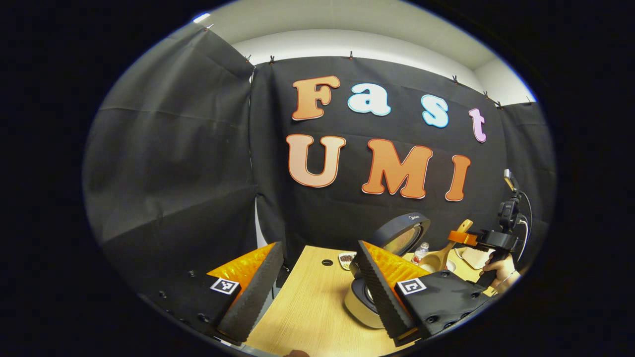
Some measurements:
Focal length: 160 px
The camera is separated from the surface at (x=357, y=149) by 75.2 centimetres.
The distance between the camera and the surface at (x=344, y=109) comes out to 73.9 centimetres.
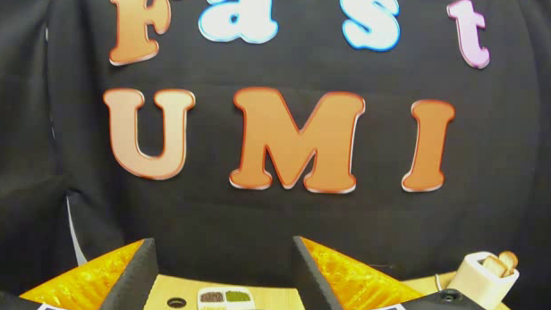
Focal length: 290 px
The camera is separated from the surface at (x=314, y=308) by 11.1 centimetres.
The distance between the camera and the surface at (x=351, y=229) comes out to 82.9 centimetres.
